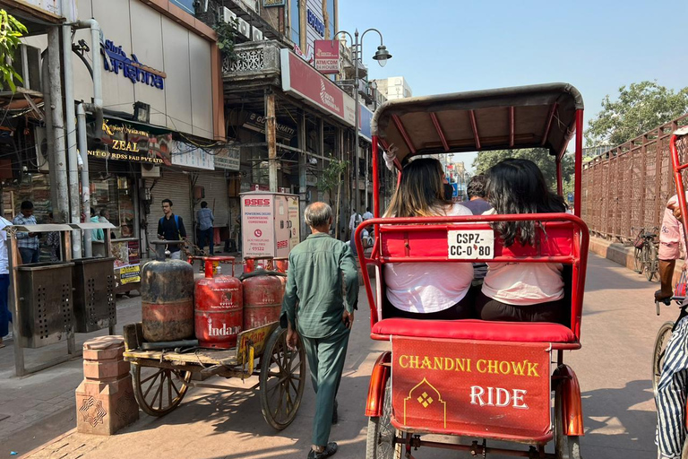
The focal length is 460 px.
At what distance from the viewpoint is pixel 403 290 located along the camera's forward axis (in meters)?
2.73

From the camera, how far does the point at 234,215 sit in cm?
1817

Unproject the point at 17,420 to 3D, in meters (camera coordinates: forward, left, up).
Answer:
(4.06, 2.90, -1.69)

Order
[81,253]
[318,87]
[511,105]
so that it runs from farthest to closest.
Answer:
[318,87]
[81,253]
[511,105]

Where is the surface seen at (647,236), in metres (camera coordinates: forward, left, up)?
(10.66, -7.08, -0.16)

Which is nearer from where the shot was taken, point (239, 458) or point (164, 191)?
point (239, 458)

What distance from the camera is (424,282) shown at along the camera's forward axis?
8.75 feet

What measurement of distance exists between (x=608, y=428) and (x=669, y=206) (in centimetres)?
183

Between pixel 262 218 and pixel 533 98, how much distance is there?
8.60 m

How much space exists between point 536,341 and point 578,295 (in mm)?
310

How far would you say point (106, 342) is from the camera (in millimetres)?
3801

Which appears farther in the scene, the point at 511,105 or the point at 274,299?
the point at 274,299

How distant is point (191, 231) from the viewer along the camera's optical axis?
15219 mm

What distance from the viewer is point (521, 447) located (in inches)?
136

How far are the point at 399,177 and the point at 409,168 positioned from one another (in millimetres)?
574

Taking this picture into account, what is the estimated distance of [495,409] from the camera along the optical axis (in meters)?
2.21

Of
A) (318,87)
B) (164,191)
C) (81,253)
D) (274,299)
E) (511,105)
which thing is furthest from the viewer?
(318,87)

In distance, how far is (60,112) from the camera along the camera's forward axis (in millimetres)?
7102

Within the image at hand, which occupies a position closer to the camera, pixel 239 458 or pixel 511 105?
pixel 511 105

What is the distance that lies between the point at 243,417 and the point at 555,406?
2688mm

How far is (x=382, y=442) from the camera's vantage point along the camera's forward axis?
2611 millimetres

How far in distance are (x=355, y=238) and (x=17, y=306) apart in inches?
176

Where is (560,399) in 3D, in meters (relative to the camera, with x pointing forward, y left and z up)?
(2.40, -1.14, -0.89)
